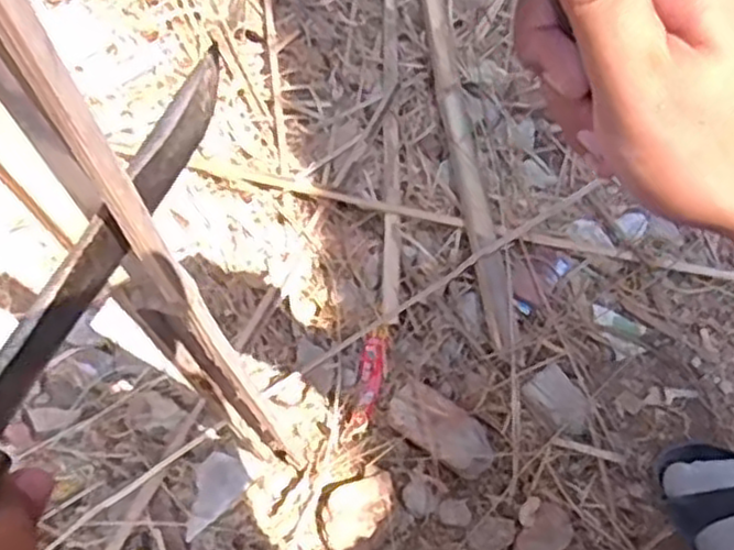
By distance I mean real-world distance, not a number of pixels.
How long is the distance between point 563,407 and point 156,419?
41.5cm

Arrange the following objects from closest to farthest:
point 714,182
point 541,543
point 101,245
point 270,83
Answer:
point 714,182 < point 101,245 < point 541,543 < point 270,83

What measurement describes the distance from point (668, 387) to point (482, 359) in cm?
20.4

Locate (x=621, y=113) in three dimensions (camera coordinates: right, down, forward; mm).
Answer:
(71, -45, 208)

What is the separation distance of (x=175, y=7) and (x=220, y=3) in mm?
59

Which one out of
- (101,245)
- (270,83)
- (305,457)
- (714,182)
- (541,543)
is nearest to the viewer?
(714,182)

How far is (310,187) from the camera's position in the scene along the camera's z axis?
0.891m

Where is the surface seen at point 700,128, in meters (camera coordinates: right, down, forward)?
(0.092, -0.041, 0.201)

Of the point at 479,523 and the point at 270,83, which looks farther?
the point at 270,83

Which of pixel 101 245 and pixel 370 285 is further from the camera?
pixel 370 285

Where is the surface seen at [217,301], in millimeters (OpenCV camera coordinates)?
(-157, 30, 857)

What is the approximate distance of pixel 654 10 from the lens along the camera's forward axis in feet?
0.665

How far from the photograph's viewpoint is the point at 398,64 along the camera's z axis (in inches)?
38.34

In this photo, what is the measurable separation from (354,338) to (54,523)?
0.338 meters

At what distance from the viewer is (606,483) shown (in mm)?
732

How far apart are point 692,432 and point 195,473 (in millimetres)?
512

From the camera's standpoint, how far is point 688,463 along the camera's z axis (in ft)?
2.355

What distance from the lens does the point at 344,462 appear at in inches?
30.80

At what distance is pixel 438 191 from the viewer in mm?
892

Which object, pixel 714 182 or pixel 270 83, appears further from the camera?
pixel 270 83

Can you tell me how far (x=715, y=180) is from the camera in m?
0.210

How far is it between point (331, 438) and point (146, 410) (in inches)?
7.55

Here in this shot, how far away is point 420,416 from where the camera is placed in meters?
0.739
